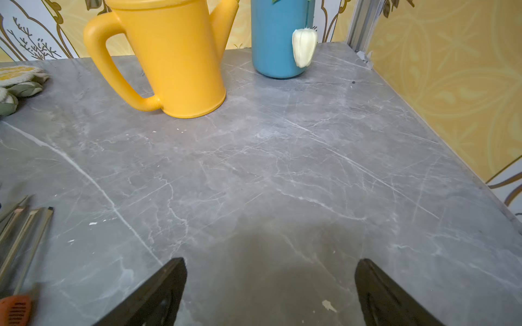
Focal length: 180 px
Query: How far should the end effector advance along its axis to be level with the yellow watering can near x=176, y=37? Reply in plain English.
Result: In the gripper's forward direction, the gap from the tips to the yellow watering can near x=176, y=37 measures 15.7 cm.
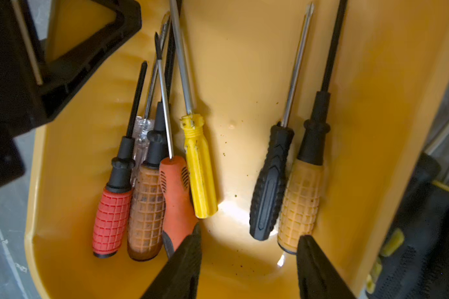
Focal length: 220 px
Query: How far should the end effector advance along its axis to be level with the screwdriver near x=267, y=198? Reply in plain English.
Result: In the gripper's forward direction, the gap from the tips to the screwdriver near x=267, y=198 measures 4.3 cm.
